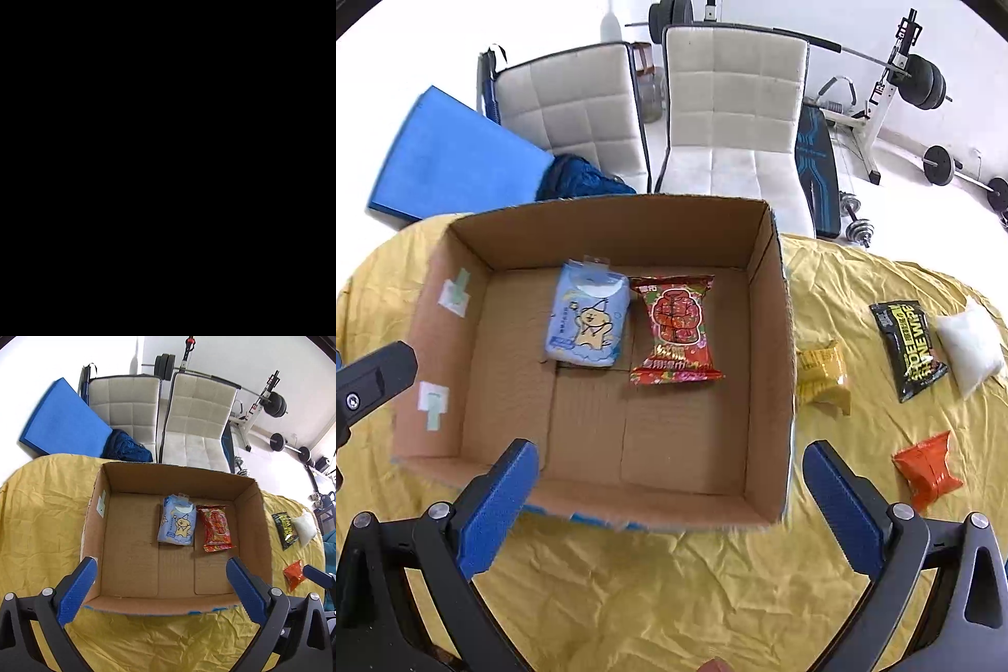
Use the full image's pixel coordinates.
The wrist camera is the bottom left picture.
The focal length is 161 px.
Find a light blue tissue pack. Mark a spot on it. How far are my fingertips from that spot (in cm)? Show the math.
Where the fingertips would meet: at (158, 551), depth ~ 13.1 cm
Light blue tissue pack: at (177, 523), depth ~ 31.4 cm
Ahead = object depth - fingertip depth = 31.4 - 13.1 = 18.3 cm
Right of the fingertips ~ 3.6 cm
Down from the fingertips ~ -0.9 cm
Distance = sqrt(ahead**2 + right**2 + down**2) = sqrt(18.3**2 + 3.6**2 + (-0.9)**2) = 18.7 cm
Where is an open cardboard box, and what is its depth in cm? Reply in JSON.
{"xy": [256, 517], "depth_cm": 29.7}
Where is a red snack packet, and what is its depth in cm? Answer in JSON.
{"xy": [217, 527], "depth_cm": 31.9}
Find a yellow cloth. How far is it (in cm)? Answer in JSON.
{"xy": [35, 522], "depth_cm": 29.9}
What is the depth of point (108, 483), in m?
0.32
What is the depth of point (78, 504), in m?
0.34
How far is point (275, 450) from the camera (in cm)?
164.9
